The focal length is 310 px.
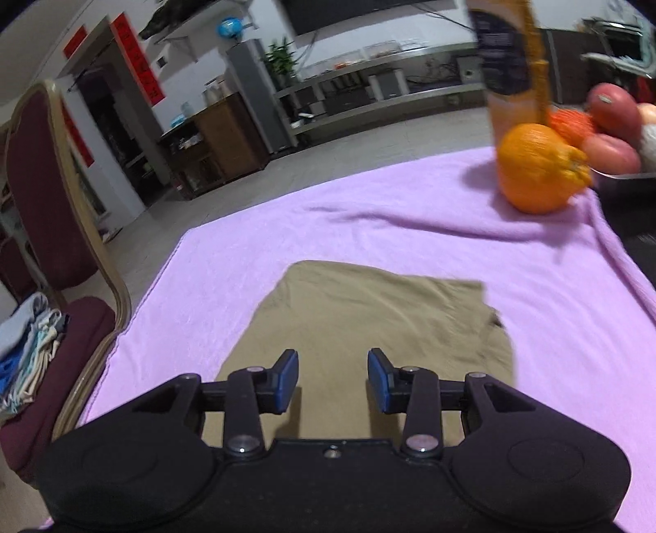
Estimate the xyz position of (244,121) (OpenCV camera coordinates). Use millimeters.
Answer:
(-633, -1153, 1882)

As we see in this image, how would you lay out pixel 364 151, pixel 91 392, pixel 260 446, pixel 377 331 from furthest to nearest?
pixel 364 151 > pixel 91 392 > pixel 377 331 > pixel 260 446

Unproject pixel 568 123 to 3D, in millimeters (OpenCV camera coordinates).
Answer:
(291, -200, 253)

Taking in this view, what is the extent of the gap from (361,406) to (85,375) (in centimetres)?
42.6

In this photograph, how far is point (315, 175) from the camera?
158.3 centimetres

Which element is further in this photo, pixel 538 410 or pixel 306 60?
pixel 306 60

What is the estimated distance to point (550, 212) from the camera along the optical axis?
236mm

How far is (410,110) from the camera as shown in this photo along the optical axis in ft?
6.054

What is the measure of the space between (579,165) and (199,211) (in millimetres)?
2149

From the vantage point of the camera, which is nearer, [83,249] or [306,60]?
[83,249]

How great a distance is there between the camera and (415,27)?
1.467 metres

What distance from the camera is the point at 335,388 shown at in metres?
0.149

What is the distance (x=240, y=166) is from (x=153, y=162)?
6.691ft

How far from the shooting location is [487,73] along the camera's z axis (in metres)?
0.253

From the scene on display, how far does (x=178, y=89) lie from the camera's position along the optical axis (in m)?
1.898

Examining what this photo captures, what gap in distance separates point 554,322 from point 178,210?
258.5cm

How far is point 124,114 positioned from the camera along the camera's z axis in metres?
2.653

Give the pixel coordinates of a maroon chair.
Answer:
(49, 213)
